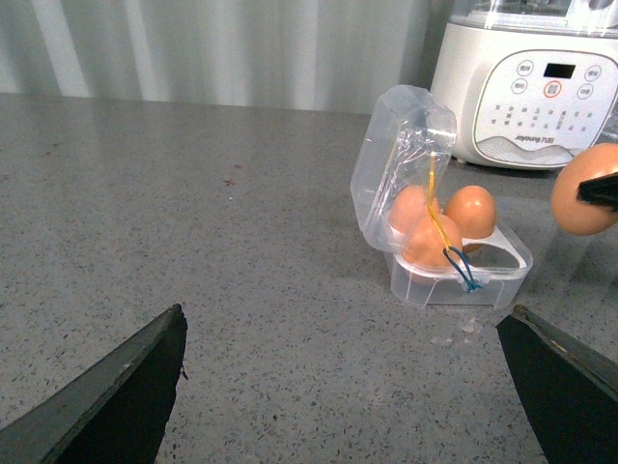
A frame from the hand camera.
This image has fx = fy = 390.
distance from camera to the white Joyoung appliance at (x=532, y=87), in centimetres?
43.0
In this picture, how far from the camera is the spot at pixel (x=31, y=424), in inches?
2.4
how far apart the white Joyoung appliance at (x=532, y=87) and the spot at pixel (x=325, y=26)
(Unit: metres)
0.377
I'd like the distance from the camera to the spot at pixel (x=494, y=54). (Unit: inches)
17.1
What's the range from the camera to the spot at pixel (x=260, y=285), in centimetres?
28.8
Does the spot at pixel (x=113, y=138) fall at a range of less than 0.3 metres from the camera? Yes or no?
no
